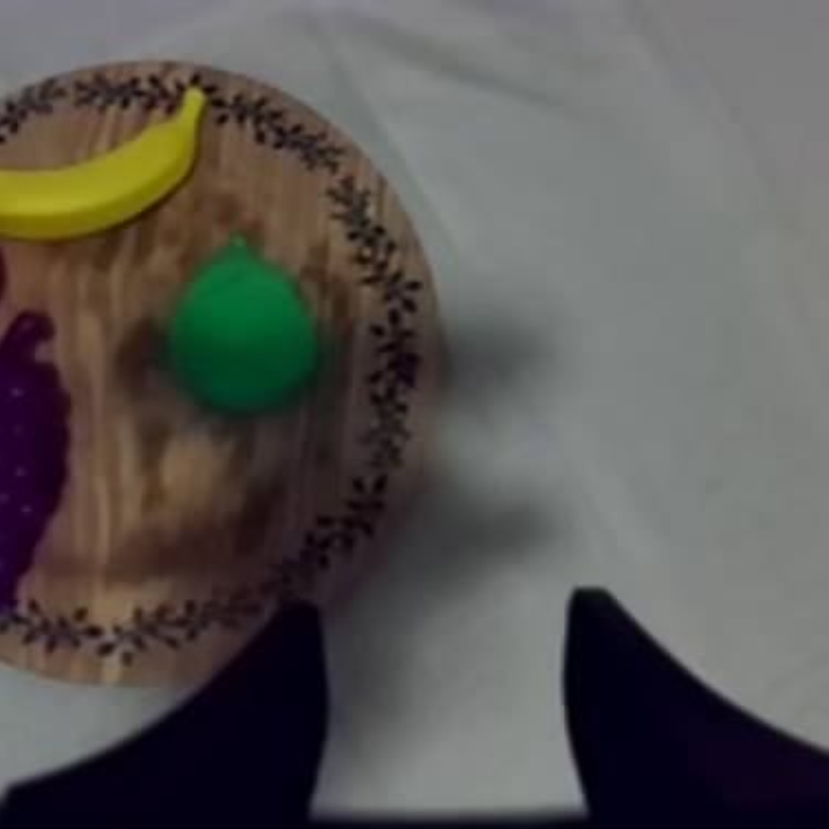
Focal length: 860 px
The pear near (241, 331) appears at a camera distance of 341 mm.
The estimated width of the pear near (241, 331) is 66 mm.
